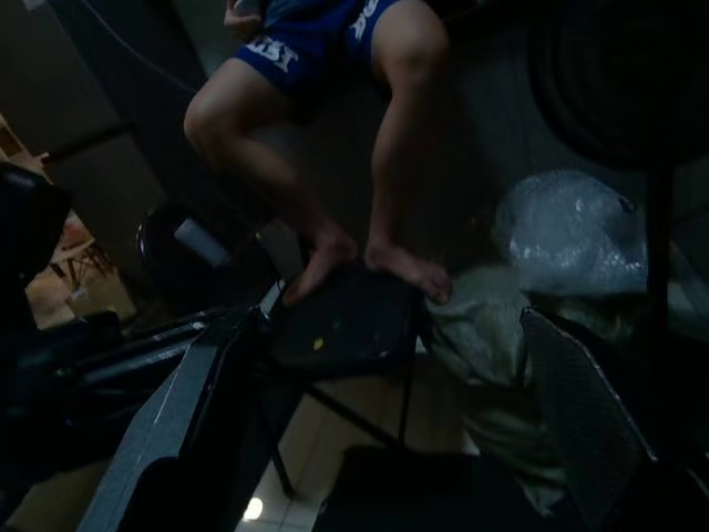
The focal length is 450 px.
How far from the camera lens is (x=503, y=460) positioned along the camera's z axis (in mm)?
850

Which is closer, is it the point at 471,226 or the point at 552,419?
the point at 552,419

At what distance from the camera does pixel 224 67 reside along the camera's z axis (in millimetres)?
914

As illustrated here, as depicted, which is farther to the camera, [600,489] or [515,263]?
[515,263]

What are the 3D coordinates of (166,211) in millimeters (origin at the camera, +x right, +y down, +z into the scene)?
(-334, -80, 797)

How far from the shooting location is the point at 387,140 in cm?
82.0

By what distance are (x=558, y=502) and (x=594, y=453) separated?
0.869 m

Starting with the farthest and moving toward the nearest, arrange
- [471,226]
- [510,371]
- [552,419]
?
[471,226], [510,371], [552,419]

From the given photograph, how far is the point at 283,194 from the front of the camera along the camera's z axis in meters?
0.967

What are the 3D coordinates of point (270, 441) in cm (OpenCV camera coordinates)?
(-17.7, 38.9, 94.0)

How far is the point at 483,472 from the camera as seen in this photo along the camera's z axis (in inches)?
35.16

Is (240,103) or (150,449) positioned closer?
(150,449)

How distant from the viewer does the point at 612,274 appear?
0.726 meters

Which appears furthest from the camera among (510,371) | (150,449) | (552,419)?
(510,371)

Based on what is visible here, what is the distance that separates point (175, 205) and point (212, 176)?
11.7 cm

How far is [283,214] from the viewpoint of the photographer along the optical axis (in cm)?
100.3

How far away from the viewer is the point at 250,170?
36.74 inches

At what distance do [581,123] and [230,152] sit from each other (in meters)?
0.639

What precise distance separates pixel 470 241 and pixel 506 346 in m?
0.303

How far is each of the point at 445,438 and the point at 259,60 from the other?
90.3cm

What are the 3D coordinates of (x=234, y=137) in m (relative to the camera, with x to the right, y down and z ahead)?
(-0.244, -0.239, 0.910)

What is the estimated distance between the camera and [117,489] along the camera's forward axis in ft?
0.201

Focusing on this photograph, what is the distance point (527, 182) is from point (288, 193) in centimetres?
50.5
